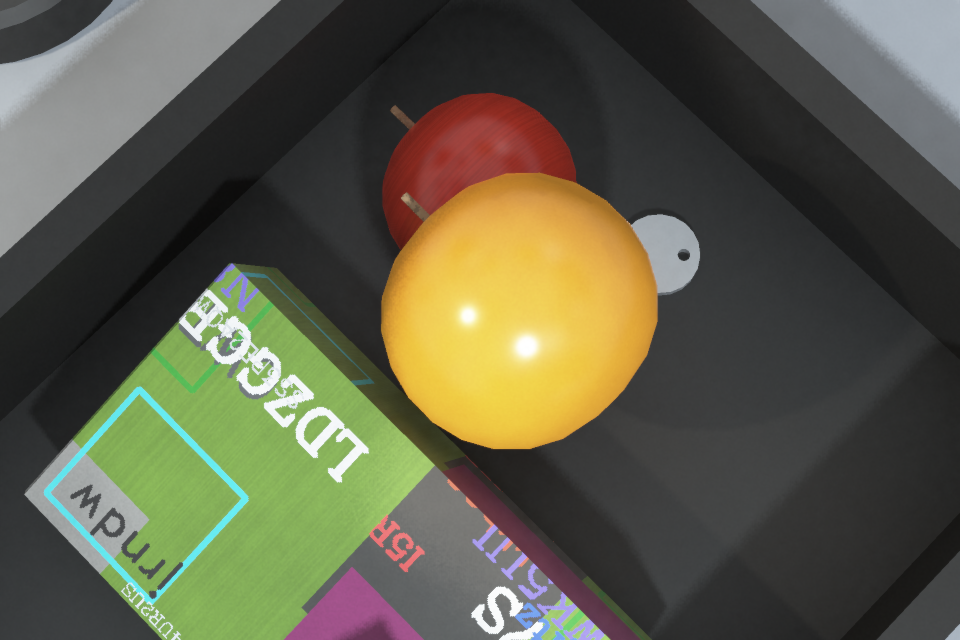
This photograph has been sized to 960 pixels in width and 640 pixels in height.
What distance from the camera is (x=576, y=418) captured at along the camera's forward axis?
500 mm

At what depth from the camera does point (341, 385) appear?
52.5 centimetres

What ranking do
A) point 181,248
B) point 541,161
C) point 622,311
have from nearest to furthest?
1. point 622,311
2. point 541,161
3. point 181,248

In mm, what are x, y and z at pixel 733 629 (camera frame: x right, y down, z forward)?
(78, 95, 575)

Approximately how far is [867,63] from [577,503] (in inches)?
6.96

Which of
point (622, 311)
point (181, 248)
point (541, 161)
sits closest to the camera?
point (622, 311)

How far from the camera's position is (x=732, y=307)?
0.598 meters

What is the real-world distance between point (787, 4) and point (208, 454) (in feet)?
0.814

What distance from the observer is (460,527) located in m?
0.518

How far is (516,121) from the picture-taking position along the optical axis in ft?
1.819

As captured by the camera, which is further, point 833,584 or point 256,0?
point 256,0

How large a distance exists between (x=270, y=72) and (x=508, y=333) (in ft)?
0.390

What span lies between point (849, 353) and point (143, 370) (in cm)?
22.2

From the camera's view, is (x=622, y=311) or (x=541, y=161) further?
(x=541, y=161)

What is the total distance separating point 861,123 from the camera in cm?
53.6

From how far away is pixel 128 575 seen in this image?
1.767 ft

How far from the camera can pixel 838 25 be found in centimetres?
62.2

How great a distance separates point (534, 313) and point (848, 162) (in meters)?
0.121

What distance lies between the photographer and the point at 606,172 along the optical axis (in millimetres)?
608

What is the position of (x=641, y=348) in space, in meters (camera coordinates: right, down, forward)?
(0.044, 0.008, 0.503)

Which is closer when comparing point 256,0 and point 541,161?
point 541,161

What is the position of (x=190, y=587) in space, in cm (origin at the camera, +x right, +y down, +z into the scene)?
(-8.3, 7.7, 53.5)

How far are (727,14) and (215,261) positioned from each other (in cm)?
18.2
